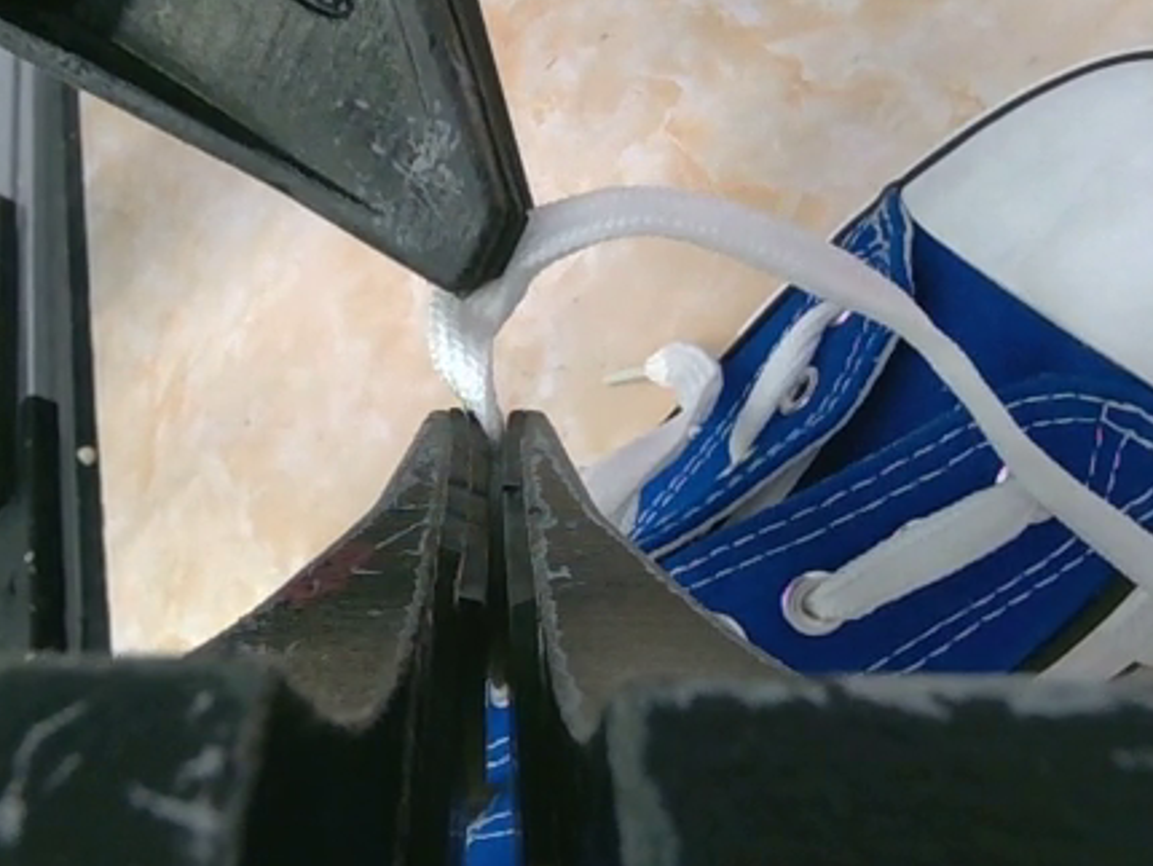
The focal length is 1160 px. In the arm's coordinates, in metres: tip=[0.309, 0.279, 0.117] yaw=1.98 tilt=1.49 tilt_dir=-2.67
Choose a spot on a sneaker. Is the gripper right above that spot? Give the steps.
Sneaker: pixel (980, 475)
Going straight down, the gripper lands at: (848, 635)
Gap right in the image ≈ 0.044 m
Gap up in the image ≈ 0.002 m
Image right, in the arm's axes = (cos(yaw), sin(yaw)) = (cos(1.98), sin(1.98)) = (-0.398, 0.917)
Image up, in the arm's axes = (-sin(yaw), cos(yaw)) = (-0.917, -0.398)
Move = gap right · image right + gap up · image up = 0.044 · (-0.398, 0.917) + 0.002 · (-0.917, -0.398) = (-0.019, 0.040) m
Goal = tip + move = (0.309, 0.279) + (-0.019, 0.040) = (0.290, 0.319) m
Distance to move = √((-0.019)² + 0.040²) = 0.044 m
Lined up (within 0.02 m)? 0.044 ≥ 0.02, so no
